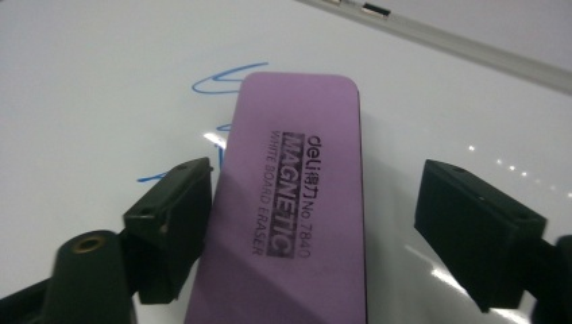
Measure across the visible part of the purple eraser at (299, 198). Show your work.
Real span ≈ 4.8 cm
Endpoints: (215, 198), (362, 198)
Span in pixels = 362 − 215 = 147 px
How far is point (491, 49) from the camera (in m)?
0.172
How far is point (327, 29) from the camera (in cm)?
18.5
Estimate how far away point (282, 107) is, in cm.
11.9
